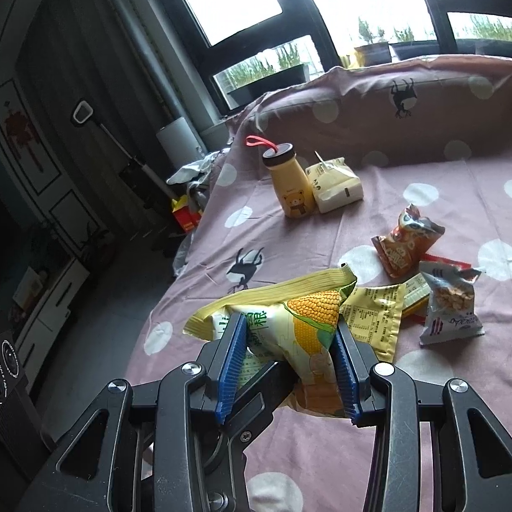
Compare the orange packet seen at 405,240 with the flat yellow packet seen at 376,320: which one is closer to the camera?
The flat yellow packet
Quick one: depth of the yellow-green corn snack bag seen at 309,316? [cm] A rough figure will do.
10 centimeters
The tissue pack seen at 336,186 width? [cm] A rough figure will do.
8 centimeters
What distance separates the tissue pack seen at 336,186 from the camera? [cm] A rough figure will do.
44 centimeters
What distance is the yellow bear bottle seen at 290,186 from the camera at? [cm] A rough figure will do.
46 centimeters
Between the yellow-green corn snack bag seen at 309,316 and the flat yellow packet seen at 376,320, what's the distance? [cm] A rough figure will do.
18 centimeters
